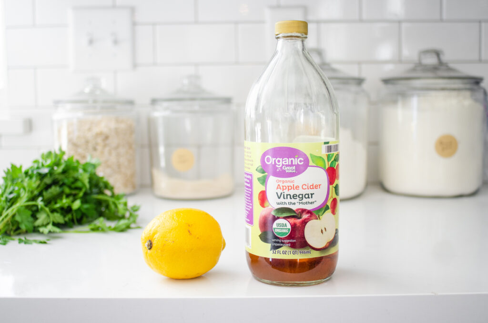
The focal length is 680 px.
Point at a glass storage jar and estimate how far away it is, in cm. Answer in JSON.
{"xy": [349, 126], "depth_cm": 103.6}
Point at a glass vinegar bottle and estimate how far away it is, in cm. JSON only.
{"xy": [291, 166], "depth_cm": 67.6}
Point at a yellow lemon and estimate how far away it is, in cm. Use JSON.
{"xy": [182, 243], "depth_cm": 69.9}
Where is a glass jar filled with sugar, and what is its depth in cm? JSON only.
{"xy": [191, 143], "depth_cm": 107.5}
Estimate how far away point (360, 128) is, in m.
1.056
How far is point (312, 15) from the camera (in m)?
1.129
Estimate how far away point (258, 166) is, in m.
0.687
